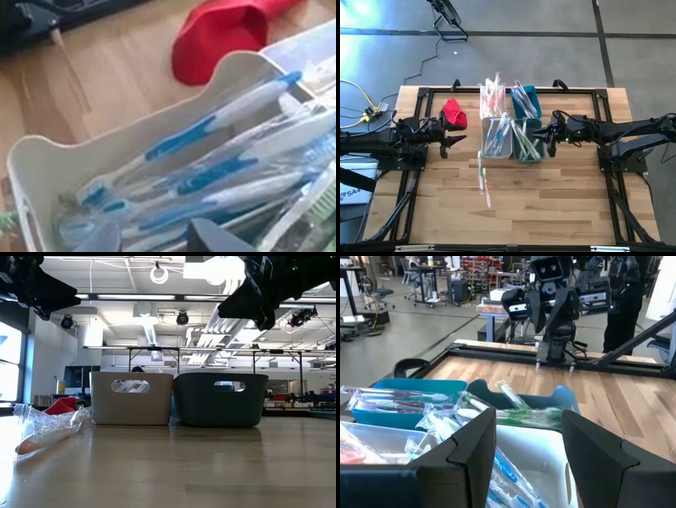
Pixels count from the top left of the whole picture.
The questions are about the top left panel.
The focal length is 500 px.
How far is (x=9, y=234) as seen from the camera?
38.2 cm

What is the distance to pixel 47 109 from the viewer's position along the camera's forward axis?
1.633ft

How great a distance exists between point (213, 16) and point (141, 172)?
20.9cm

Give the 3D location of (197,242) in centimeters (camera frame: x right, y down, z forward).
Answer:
(0.5, 2.2, 9.4)

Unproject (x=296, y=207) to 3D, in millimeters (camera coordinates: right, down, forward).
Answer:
(63, 41, 255)

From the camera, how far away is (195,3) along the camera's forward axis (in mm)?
603

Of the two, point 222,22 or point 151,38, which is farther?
point 151,38

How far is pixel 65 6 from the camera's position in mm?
625

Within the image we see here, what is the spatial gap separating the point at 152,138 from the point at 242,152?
0.09m

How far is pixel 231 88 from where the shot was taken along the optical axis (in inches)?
14.64

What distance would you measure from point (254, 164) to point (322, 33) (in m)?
0.16

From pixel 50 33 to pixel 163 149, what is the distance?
1.010 ft

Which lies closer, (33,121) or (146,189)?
(146,189)

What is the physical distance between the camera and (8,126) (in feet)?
1.60

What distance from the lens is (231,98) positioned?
36.8cm

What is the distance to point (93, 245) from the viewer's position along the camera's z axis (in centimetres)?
8.8

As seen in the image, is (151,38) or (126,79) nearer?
(126,79)
